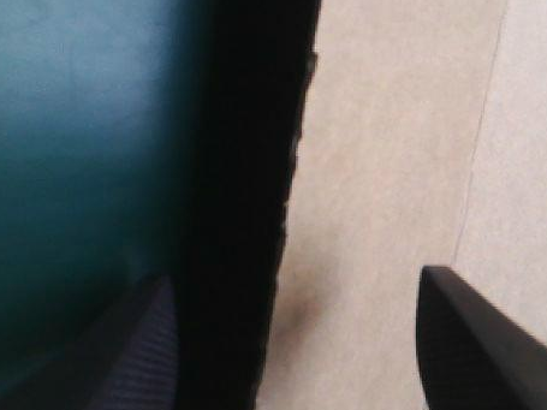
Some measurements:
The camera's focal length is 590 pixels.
Pixel x=142, y=213 is how far from the camera?
Answer: 0.132 m
Please tell me the depth of pixel x=421, y=305 as seen from the camera.
Answer: 0.115 m
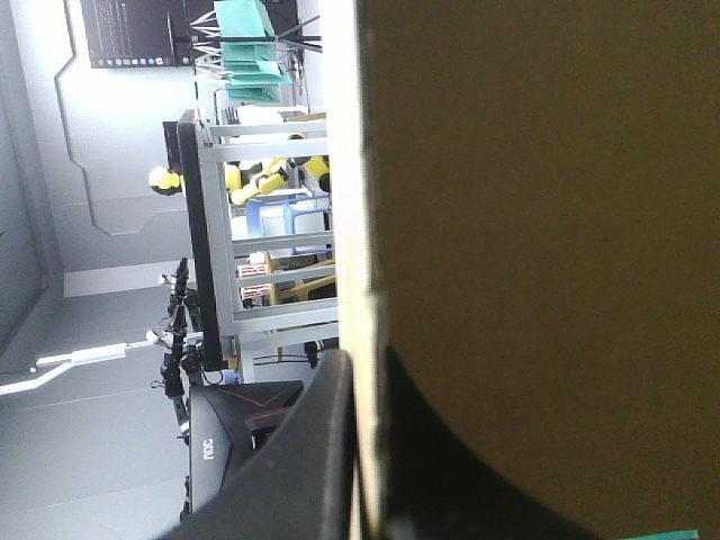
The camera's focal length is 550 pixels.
Pixel x=272, y=45 is how far from the camera?
Answer: 3.055 m
Please tell me the depth of pixel x=102, y=314 as seen from the camera.
Answer: 5.210 m
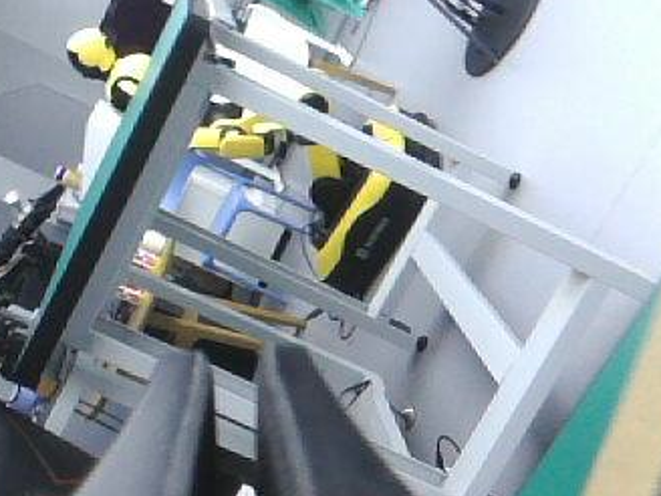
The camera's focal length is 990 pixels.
Pixel x=349, y=478 is how far from the camera?
Answer: 0.088 m
Please tell me the depth of pixel x=325, y=19 as seen from the camera.
Answer: 3.533 m
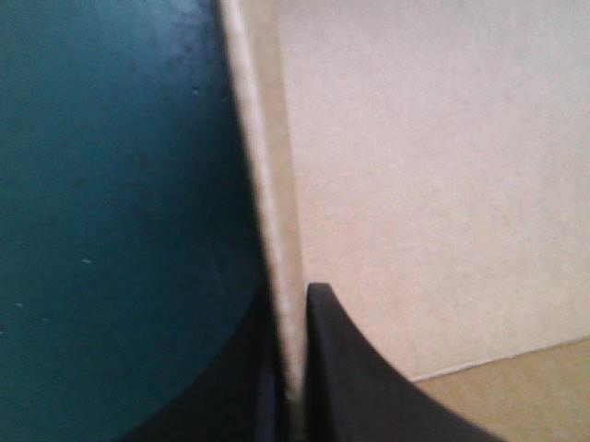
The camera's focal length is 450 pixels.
Pixel x=100, y=79 is how far from the camera?
Answer: 0.149 m
Please tell me the depth of pixel x=33, y=312 as seen from the camera.
Answer: 0.168 m
